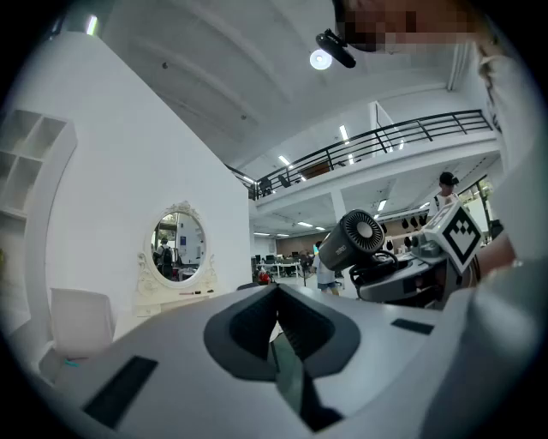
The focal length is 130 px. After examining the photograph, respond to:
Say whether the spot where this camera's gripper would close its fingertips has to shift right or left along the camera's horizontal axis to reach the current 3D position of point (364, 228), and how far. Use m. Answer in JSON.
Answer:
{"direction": "right", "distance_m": 0.120}

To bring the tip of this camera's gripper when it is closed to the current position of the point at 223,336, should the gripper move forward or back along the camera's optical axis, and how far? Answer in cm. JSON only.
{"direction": "back", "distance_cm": 6.7}

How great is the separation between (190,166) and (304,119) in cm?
400.4

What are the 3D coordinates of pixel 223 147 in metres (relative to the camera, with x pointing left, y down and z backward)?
(1.897, -2.716, -4.312)

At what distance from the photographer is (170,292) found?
0.737 meters

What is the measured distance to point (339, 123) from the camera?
346.5 centimetres

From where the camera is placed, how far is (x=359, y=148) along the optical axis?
303.2 centimetres

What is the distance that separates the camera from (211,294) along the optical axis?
90.4cm

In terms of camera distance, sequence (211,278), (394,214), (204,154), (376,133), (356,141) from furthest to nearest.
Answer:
(394,214)
(356,141)
(376,133)
(204,154)
(211,278)

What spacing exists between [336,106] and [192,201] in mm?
4653

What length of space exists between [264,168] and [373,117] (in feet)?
15.015

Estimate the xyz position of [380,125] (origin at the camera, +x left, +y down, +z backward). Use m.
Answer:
(-3.223, -2.870, -2.723)

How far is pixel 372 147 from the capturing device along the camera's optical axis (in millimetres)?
2834

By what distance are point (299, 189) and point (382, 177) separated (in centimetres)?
192.0

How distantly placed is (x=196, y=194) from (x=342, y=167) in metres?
2.855

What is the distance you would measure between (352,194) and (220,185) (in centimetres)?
305.8

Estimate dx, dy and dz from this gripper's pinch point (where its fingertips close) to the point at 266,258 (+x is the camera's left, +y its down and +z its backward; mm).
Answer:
(367, 1752, -5786)

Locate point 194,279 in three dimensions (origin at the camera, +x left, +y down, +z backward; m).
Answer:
(0.660, 0.491, -0.919)

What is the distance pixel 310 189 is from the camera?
3.052m

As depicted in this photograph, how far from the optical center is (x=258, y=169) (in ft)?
18.197

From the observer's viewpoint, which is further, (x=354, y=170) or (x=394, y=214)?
(x=394, y=214)

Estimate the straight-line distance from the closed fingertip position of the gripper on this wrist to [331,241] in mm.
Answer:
118

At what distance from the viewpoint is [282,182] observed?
368.3cm

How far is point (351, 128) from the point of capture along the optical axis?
358.1 cm

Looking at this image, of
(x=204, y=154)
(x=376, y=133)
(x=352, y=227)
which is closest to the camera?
(x=352, y=227)

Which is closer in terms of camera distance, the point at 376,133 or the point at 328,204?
the point at 376,133
